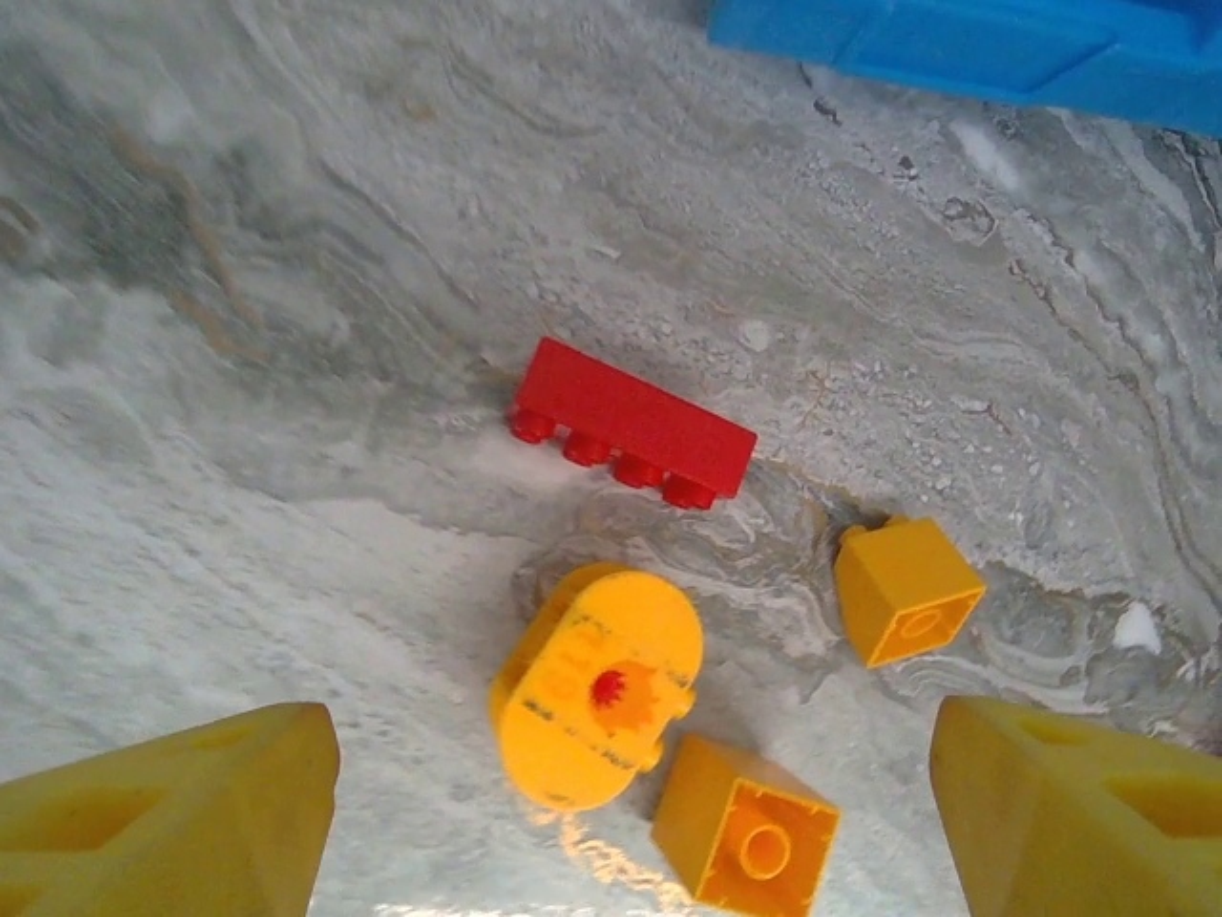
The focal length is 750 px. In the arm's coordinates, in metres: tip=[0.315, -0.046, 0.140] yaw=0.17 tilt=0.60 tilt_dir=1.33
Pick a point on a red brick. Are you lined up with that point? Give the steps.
Red brick: at (631, 425)
Going straight down, the gripper lands at: (522, 630)
Gap right in the image ≈ 0.025 m
Gap up in the image ≈ 0.053 m
Image right, in the arm's axes = (cos(yaw), sin(yaw)) = (cos(0.17), sin(0.17)) = (0.986, 0.169)
Image up, in the arm's axes = (-sin(yaw), cos(yaw)) = (-0.169, 0.986)
Move = gap right · image right + gap up · image up = 0.025 · (0.986, 0.169) + 0.053 · (-0.169, 0.986) = (0.016, 0.056) m
Target = tip + move = (0.315, -0.046) + (0.016, 0.056) = (0.331, 0.010) m
Length of the move = √(0.016² + 0.056²) = 0.058 m
Lined up (within 0.02 m)? 0.058 ≥ 0.02, so no
